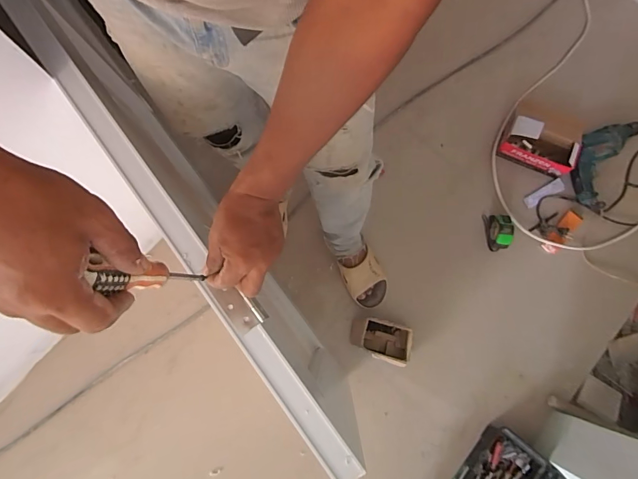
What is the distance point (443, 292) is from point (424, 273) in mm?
72

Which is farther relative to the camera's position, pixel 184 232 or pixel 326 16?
pixel 184 232

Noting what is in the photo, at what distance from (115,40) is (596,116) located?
1.41m

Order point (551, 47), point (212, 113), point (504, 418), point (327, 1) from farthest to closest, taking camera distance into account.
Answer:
1. point (551, 47)
2. point (504, 418)
3. point (212, 113)
4. point (327, 1)

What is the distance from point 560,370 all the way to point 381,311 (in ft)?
1.57

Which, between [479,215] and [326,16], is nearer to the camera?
[326,16]

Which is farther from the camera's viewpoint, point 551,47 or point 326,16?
point 551,47

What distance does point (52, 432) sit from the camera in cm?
94.9

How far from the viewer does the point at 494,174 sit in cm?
113.5

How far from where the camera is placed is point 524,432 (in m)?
0.95

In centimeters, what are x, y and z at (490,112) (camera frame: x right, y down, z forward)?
(52.6, -38.8, 119.6)

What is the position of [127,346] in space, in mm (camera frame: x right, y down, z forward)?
(-511, 285, 1033)

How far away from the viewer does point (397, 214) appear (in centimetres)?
113.2

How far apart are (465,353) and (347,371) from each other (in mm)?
327

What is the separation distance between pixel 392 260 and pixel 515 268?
33.7cm

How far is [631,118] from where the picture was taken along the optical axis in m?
1.50

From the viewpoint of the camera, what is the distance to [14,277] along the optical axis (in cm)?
20.8

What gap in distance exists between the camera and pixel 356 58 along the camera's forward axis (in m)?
0.30

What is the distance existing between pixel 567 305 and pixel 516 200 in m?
0.32

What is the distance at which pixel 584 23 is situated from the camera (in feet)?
4.18

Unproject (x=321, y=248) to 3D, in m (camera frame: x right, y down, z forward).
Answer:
(0.007, 0.026, 1.111)

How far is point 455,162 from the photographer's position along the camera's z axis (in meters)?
1.15

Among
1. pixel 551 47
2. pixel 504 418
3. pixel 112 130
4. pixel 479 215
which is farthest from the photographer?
pixel 551 47
